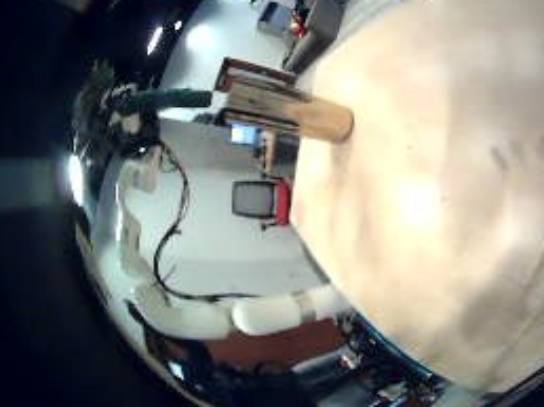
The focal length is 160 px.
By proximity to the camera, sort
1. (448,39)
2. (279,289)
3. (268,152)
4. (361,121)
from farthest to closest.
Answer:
(279,289) > (268,152) > (361,121) > (448,39)

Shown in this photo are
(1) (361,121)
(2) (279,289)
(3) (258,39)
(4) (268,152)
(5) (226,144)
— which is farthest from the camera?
(3) (258,39)

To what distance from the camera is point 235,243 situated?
218.8 centimetres

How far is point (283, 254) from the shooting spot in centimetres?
224.5

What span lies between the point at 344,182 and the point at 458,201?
10.24 inches

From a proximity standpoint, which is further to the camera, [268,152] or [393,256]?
[268,152]

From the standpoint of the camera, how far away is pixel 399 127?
7.06 inches

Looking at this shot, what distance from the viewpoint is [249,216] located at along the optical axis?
6.751 ft

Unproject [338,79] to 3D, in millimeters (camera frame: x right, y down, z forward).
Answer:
(173, -388, 368)

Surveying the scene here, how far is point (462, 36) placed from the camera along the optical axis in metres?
0.016

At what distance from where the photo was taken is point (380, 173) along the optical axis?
0.770 feet

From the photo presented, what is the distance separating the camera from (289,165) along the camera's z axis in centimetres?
242.9

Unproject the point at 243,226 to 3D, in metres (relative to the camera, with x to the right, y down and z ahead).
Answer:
(-0.391, 0.314, 2.332)

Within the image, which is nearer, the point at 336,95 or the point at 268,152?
the point at 336,95

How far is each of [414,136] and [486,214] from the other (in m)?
0.158

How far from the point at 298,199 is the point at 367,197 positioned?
408 mm

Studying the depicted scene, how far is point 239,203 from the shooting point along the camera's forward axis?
2.065 meters

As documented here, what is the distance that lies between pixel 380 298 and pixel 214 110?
394.2 cm

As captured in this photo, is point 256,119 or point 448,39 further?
point 256,119

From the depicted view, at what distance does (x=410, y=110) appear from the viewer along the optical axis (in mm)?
152

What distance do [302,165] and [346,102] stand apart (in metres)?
0.329

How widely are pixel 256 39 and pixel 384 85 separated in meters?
4.316

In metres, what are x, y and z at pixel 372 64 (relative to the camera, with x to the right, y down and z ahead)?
(0.199, -0.322, 0.220)
